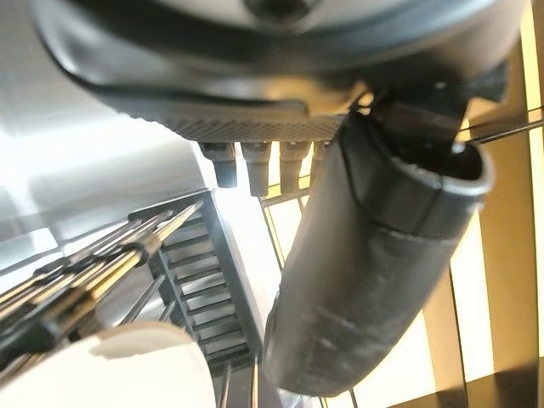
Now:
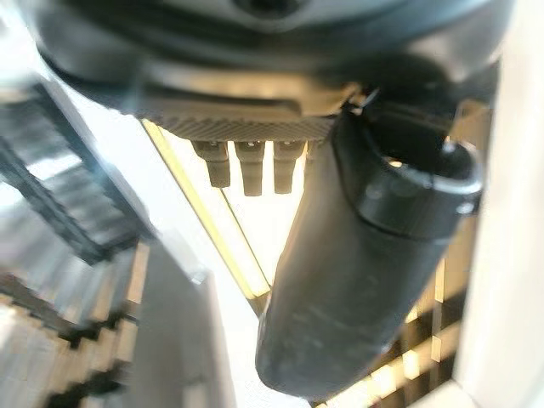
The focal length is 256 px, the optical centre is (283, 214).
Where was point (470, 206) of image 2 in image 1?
on the gripper
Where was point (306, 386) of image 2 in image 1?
on the gripper
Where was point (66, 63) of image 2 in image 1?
on the gripper
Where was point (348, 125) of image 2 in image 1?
on the gripper
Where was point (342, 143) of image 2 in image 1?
on the gripper
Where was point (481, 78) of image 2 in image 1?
on the gripper
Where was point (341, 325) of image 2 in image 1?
on the gripper
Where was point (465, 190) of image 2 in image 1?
on the gripper
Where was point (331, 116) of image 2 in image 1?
on the gripper
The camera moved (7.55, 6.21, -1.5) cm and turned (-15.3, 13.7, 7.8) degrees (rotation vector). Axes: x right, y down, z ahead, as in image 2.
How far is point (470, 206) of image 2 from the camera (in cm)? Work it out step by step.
Match in image 1: it moves with the camera, so can't triangulate
Estimated depth ~ 5.1 cm
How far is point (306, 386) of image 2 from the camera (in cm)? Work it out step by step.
Match in image 1: it moves with the camera, so can't triangulate
Estimated depth ~ 7.4 cm
